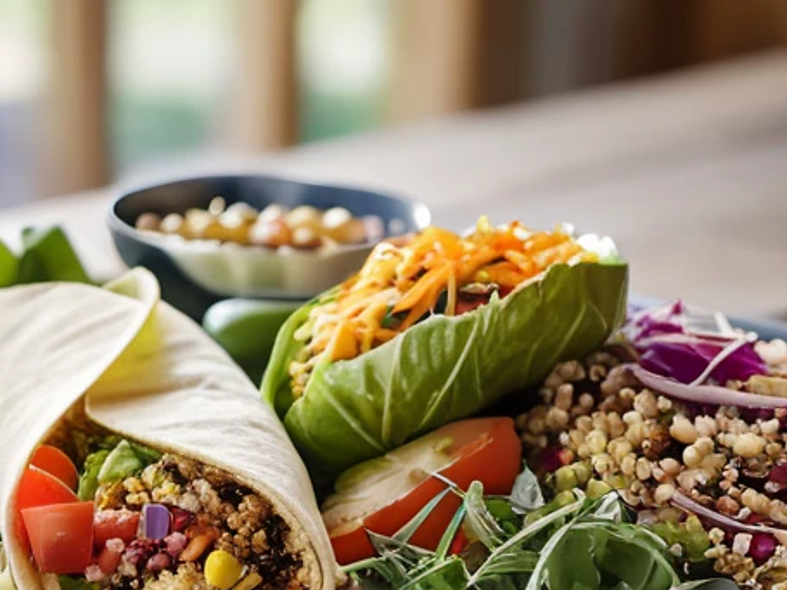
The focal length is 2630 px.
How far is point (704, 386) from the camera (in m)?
0.601
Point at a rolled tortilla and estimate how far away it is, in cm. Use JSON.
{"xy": [137, 405], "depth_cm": 60.6}
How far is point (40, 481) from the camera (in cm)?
57.5
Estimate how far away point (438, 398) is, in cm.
60.0
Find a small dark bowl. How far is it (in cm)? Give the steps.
Pixel: (249, 265)
Edges: (118, 246), (429, 222)
Apparent size = √((429 - 118)² + (246 - 222)²) = 312 px
Actual size ≈ 8.5 cm
Depth = focal length · actual size / apparent size = 2630 · 8.5 / 312 = 71.7 cm
